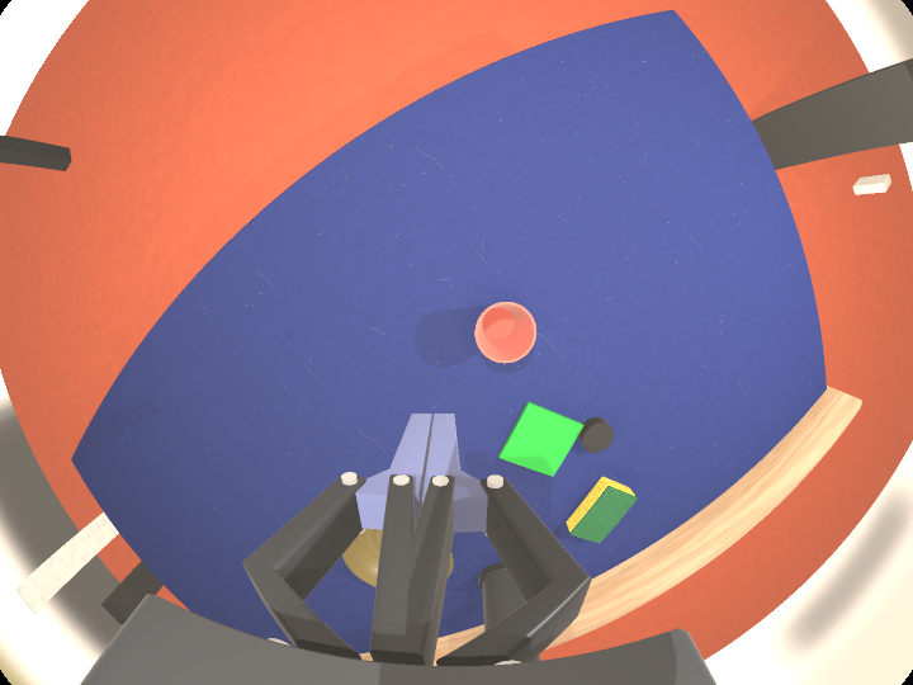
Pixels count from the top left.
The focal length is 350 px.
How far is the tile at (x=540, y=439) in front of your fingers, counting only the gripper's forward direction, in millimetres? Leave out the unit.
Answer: 310
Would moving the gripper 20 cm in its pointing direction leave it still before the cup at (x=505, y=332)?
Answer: yes
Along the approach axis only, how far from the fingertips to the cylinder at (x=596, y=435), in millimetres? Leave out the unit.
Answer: 297
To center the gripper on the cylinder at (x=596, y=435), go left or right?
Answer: right
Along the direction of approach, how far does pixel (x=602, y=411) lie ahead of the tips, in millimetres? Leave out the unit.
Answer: 318
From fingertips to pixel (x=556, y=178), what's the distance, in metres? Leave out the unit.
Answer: 0.404
